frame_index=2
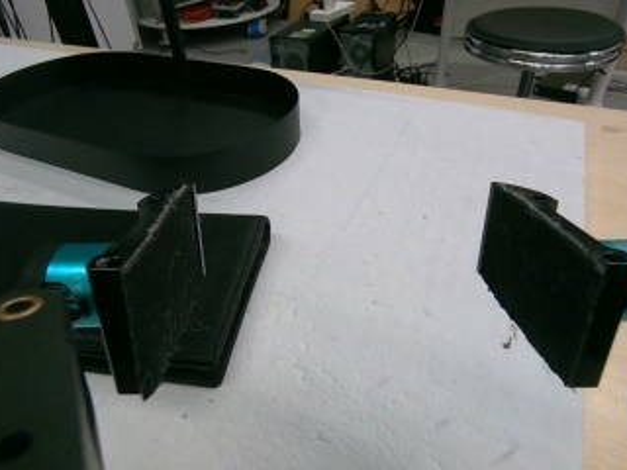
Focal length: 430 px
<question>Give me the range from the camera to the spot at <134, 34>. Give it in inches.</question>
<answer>Around 79.0 inches.</answer>
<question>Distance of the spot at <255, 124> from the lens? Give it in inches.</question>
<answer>Around 13.8 inches.</answer>
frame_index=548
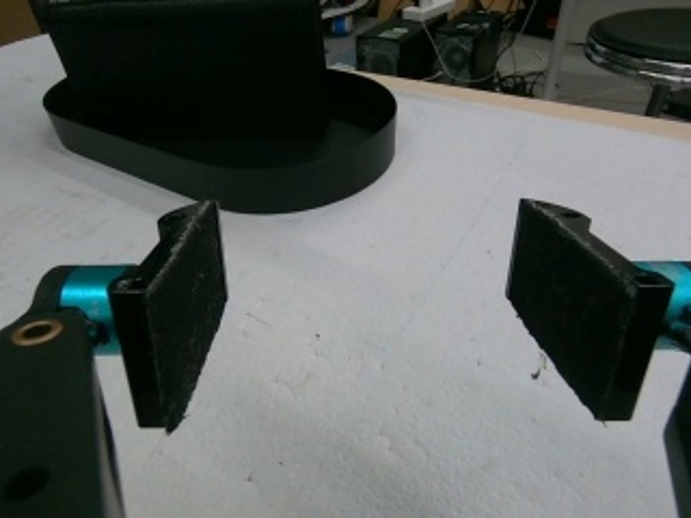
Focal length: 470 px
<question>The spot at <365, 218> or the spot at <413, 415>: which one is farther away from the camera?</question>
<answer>The spot at <365, 218>.</answer>
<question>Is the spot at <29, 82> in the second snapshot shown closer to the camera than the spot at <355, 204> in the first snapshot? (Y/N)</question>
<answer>N.</answer>
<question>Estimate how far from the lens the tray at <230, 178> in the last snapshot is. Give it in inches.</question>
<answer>Around 10.2 inches.</answer>
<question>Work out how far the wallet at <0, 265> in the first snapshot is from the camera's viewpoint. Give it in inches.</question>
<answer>Around 8.4 inches.</answer>
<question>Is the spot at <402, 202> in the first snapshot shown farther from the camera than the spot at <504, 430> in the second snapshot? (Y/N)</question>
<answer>Y.</answer>
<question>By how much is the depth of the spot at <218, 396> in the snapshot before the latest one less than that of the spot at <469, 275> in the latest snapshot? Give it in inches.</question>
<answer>2.2 inches.</answer>
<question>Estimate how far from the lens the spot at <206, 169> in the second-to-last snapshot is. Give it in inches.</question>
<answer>Around 10.5 inches.</answer>
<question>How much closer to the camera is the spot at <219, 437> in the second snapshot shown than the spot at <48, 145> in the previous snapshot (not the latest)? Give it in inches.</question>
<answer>5.4 inches.</answer>
